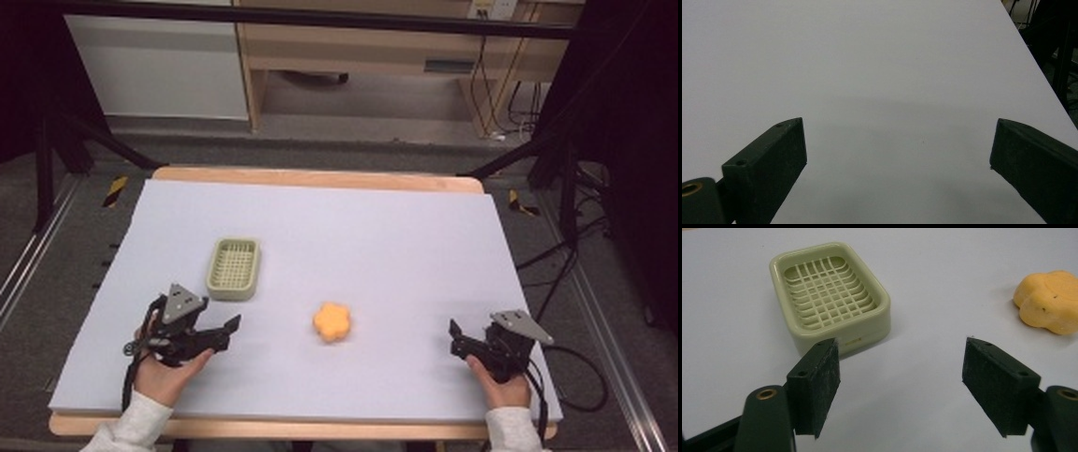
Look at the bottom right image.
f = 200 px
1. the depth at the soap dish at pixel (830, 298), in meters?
0.189
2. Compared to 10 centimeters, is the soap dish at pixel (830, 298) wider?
Nope
